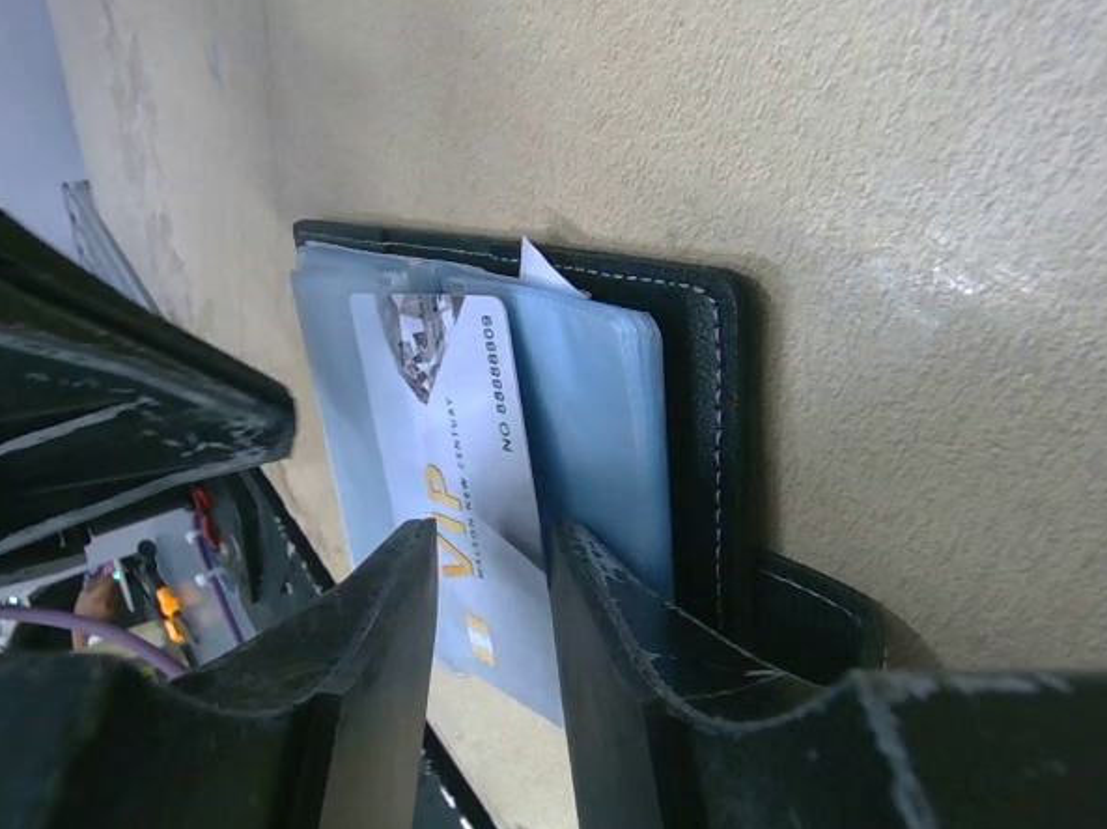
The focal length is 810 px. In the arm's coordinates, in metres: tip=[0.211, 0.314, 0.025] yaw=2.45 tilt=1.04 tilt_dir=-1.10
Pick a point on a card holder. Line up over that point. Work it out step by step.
Card holder: at (803, 620)
Spot straight below the gripper: (516, 533)
Offset right in the image: about 0.054 m
Offset up in the image: about 0.013 m (measured parallel to the ground, though from here the point appears below the landing spot)
Image right, in the arm's axes = (cos(yaw), sin(yaw)) = (cos(2.45), sin(2.45)) = (-0.770, 0.638)
Image up, in the arm's axes = (-sin(yaw), cos(yaw)) = (-0.638, -0.770)
Move = offset right * image right + offset up * image up = 0.054 * (-0.770, 0.638) + 0.013 * (-0.638, -0.770) = (-0.050, 0.024) m
New position = tip + move = (0.211, 0.314) + (-0.050, 0.024) = (0.161, 0.338) m
Distance to move = sqrt((-0.050)^2 + 0.024^2) = 0.055 m
Lined up before moving (within 0.02 m)? 0.055 >= 0.02, so no
